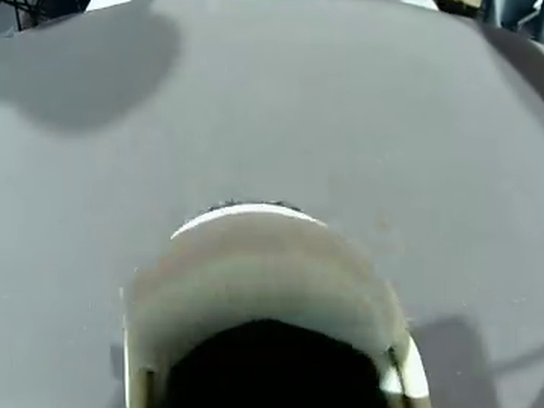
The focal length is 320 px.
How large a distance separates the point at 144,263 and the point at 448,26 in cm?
32.0

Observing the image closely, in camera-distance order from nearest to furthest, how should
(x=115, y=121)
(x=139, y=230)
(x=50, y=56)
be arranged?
(x=139, y=230)
(x=115, y=121)
(x=50, y=56)

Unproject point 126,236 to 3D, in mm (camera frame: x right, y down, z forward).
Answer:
(-79, 17, 159)

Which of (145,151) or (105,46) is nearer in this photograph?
(145,151)

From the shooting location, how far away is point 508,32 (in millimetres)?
254

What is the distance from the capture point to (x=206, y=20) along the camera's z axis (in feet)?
0.721

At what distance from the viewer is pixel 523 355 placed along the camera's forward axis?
0.140 m

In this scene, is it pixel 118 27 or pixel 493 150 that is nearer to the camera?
pixel 493 150

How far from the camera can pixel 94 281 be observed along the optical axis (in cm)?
14.9

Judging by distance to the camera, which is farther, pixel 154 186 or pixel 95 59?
pixel 95 59

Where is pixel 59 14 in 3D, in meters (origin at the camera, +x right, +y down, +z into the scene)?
(-1.222, -1.062, 1.272)

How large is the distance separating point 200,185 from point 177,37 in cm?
12.7

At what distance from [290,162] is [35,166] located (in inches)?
6.67

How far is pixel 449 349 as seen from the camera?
144 millimetres

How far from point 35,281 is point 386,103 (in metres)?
0.248

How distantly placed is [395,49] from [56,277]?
28.2 cm

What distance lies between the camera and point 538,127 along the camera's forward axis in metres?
0.206

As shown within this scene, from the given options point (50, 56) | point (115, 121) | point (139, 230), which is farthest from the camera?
point (50, 56)

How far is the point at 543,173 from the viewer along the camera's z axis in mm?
189

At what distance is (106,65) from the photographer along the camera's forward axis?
0.659 feet

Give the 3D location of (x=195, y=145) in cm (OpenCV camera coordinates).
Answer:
(-4.4, -3.4, 18.0)

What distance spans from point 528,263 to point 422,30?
8.33 inches

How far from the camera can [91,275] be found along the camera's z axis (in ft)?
0.493
